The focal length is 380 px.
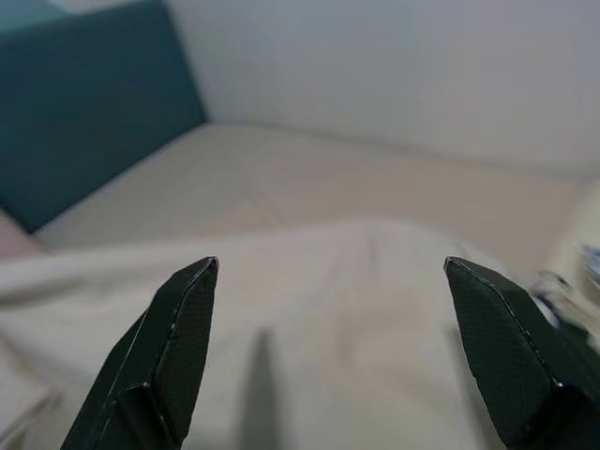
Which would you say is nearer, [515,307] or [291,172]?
[515,307]

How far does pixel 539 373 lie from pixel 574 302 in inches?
21.42

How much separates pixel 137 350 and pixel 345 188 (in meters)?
0.832

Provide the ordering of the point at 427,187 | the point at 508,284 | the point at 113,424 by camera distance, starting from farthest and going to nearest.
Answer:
the point at 427,187 > the point at 508,284 > the point at 113,424

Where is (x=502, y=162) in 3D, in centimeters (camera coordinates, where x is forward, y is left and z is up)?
(88.1, -46.0, 12.9)

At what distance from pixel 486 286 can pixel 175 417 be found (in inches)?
2.90

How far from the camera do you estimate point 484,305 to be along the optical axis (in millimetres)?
88

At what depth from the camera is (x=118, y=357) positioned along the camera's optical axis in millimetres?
73

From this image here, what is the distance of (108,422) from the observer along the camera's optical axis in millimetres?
63

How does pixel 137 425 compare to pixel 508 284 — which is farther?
pixel 508 284

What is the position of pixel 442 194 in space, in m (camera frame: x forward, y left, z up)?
(0.834, -0.304, 0.053)

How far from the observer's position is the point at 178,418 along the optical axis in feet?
0.253

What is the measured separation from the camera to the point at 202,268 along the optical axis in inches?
4.03

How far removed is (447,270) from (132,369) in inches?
3.50

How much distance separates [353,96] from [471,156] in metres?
0.317

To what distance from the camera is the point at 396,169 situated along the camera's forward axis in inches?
35.91

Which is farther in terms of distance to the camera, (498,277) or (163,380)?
(498,277)

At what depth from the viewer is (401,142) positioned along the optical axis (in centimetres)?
96.7

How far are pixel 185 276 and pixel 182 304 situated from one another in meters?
0.013

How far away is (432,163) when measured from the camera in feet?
2.979

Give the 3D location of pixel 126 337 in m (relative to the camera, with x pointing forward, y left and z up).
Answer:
(0.077, 0.035, -0.024)

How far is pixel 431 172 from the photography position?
0.887 metres

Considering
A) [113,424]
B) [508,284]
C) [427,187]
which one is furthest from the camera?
[427,187]
